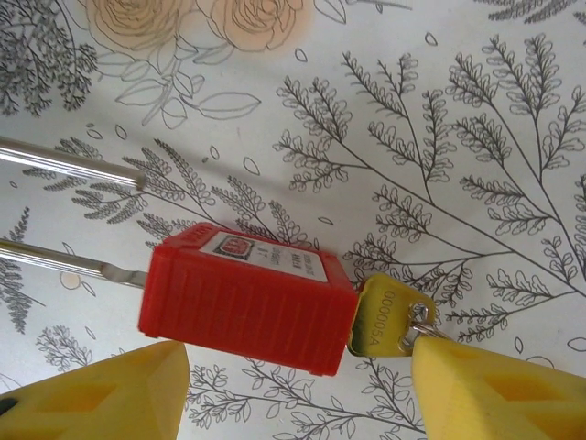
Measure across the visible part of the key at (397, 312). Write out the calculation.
Physical size ≈ 2.3 cm
Edge pixels: (397, 280), (397, 356)
Apparent size = 356 − 280 = 76 px
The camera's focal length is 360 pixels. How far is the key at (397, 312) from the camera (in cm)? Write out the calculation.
Depth = focal length × physical size / apparent size = 360 × 2.3 / 76 = 10.9 cm
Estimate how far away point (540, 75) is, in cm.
9.7
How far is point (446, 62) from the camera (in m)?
0.101
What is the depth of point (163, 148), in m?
0.119
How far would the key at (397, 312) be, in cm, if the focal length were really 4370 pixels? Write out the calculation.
Depth = focal length × physical size / apparent size = 4370 × 2.3 / 76 = 132.2 cm
